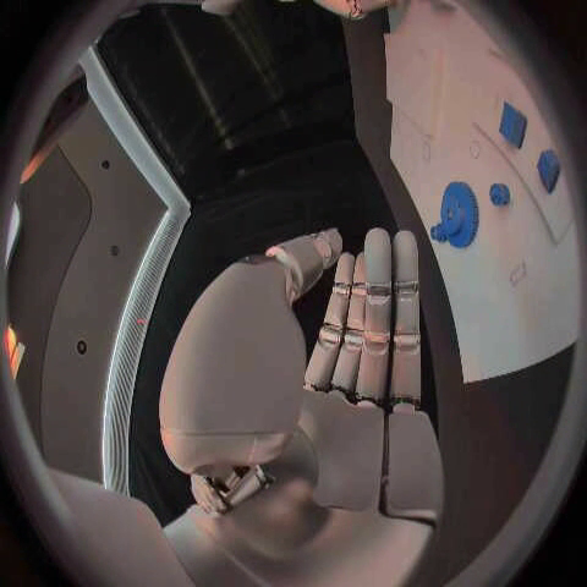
> Is the point at 223,151 less than 470 millimeters out from the lens?
No.
> Can you tell how far the point at 433,362 is from the camera? In millimetres, please.
229 millimeters.
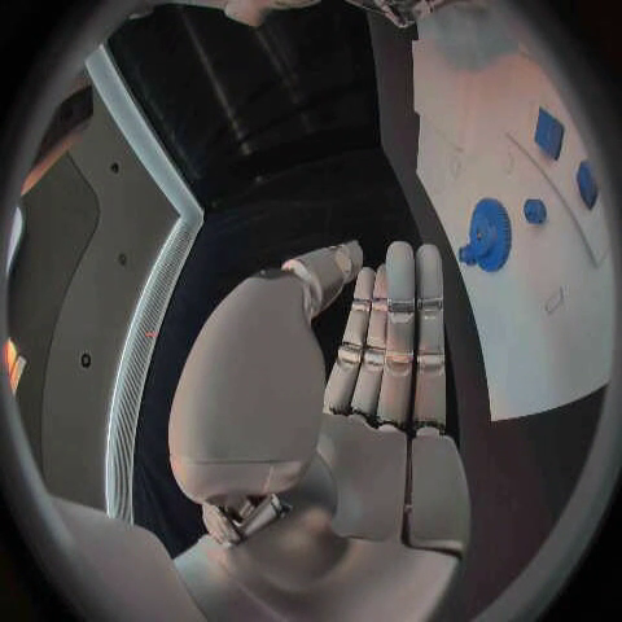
> Is the point at 425,196 less than 200 millimeters out from the lens?
No.
> Can you tell how far the point at 249,127 is from the camera? In millimetres, please.
830 millimeters.
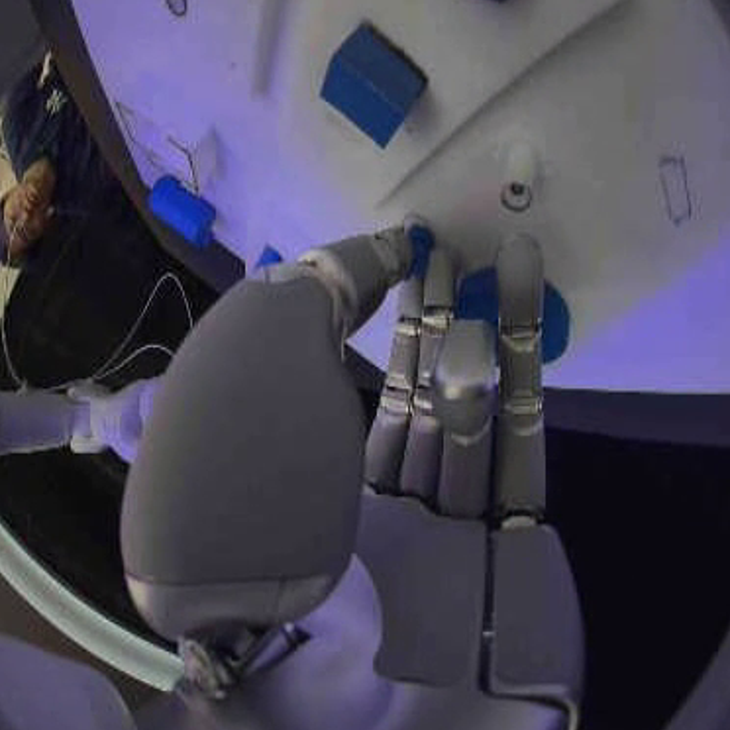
> Is the point at 248,175 less than 70 millimeters out from the lens?
No.
> Can you tell how far the point at 469,260 is from the camera? In millimetres, please.
113 millimeters.
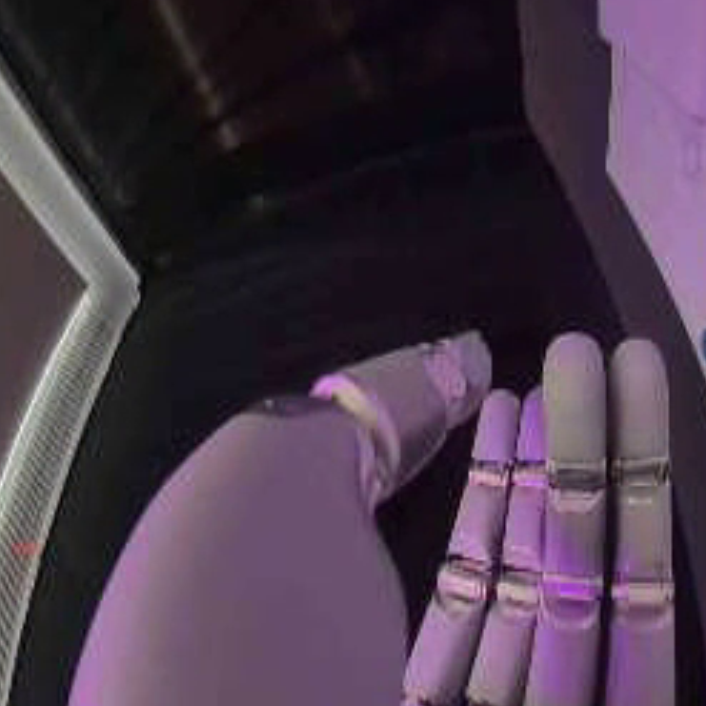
> Is the point at 150,152 less than 600 millimeters out from the lens?
No.
> Can you tell how far the point at 227,218 is from the camera? In millimetres, please.
1387 millimeters.
